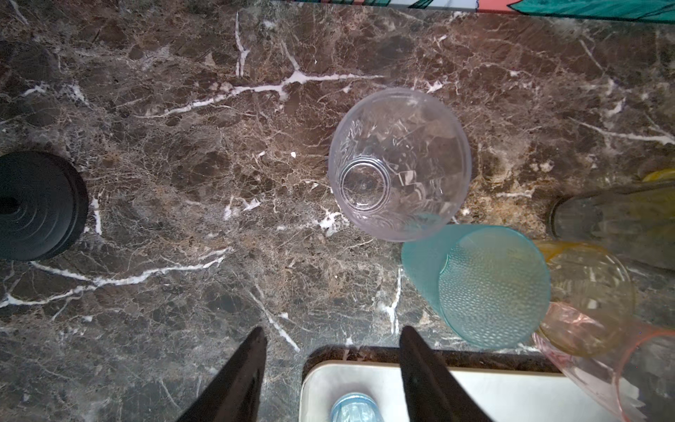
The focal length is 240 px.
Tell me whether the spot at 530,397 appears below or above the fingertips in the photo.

below

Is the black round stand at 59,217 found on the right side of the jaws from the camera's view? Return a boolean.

false

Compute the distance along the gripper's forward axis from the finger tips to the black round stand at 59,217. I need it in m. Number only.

0.158

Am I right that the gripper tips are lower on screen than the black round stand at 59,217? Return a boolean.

true

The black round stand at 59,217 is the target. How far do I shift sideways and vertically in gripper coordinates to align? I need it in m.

0.291 left and 0.038 down

